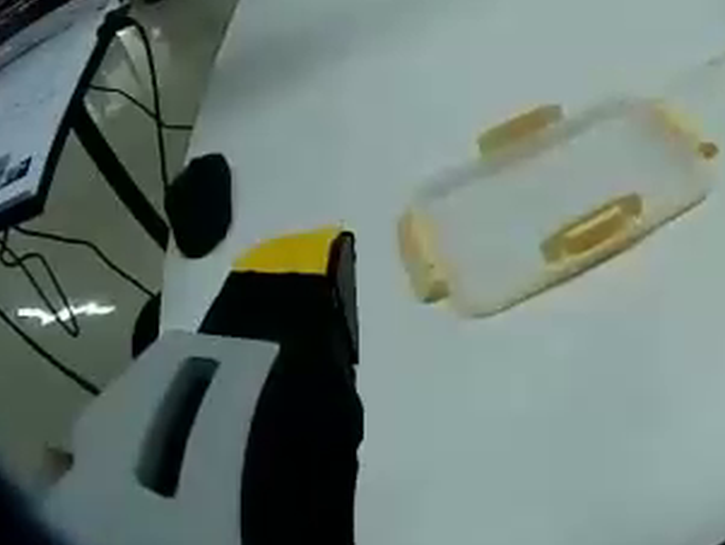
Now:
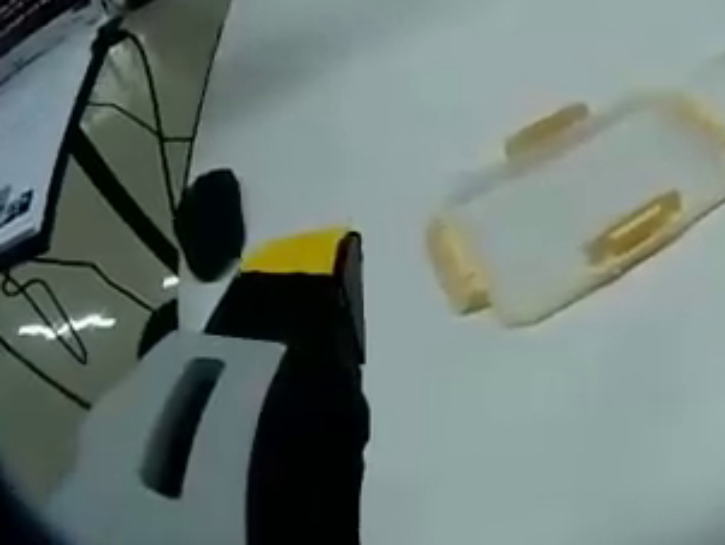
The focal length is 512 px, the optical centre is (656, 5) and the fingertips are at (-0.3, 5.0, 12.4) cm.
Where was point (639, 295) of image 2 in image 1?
[604, 292]
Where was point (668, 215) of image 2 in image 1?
[628, 218]
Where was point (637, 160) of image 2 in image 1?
[607, 164]
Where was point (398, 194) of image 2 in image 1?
[379, 187]
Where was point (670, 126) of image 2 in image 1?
[643, 133]
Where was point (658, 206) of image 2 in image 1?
[617, 208]
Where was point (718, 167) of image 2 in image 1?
[690, 173]
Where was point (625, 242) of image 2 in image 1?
[582, 241]
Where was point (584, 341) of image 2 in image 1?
[548, 334]
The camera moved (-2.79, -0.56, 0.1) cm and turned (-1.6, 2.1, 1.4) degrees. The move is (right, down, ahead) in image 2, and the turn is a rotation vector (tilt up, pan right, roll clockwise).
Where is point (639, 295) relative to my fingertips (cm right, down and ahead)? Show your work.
Same point in image 1: (604, 292)
Lens distortion: too large to triangulate
Depth ≈ 23.9 cm
Right of the camera ≈ -0.9 cm
Down from the camera ≈ 15.3 cm
Offset = (right, down, depth) - fingertips = (-0.9, 15.3, 23.9) - (-0.3, 5.0, 12.4) = (-0.6, 10.3, 11.5) cm
Is that point where the fingertips would close? no
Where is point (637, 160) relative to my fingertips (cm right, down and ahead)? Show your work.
Same point in image 1: (607, 164)
Lens distortion: small
Without the rotation = (607, 164) rotated by (1.6, -2.1, -1.4) degrees = (592, 150)
Shift in x = 592 - 637 = -45 px
Pixels from centre = 592 - 656 = -64 px
Depth = (focal length × move right - pixels from centre × move ahead) / shift = (512 × (-2.79) - (-64) × 0.1) / (-45) = (-1428.48 - (-6.4)) / (-45) = -1422.08 / (-45) = 31.6 cm
Right of the camera ≈ -1.2 cm
Down from the camera ≈ 9.9 cm
Offset = (right, down, depth) - fingertips = (-1.2, 9.9, 31.6) - (-0.3, 5.0, 12.4) = (-0.9, 4.9, 19.2) cm
Is that point where the fingertips would close? no
